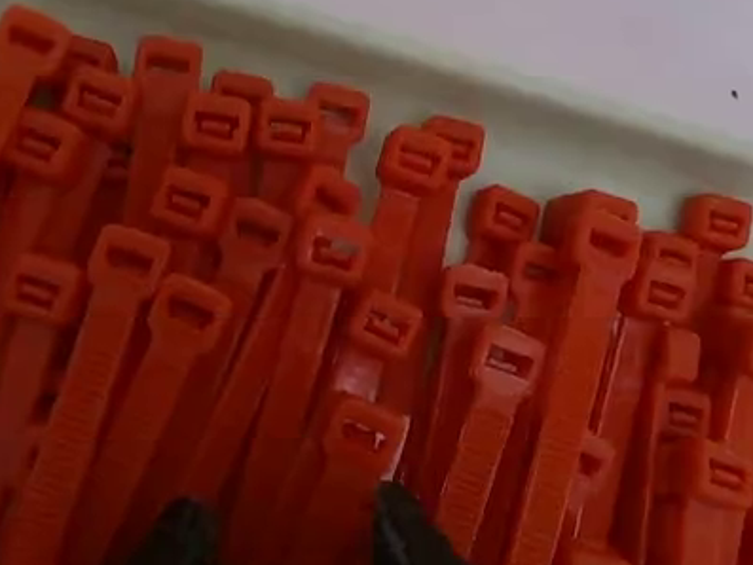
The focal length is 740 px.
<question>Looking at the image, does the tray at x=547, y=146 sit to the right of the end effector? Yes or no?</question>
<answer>yes</answer>
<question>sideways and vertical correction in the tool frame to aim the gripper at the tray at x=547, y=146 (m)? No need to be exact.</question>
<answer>Move the gripper 0.04m right and 0.04m up.</answer>
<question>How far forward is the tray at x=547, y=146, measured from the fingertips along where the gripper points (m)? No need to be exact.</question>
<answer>0.04m from the fingertips.</answer>
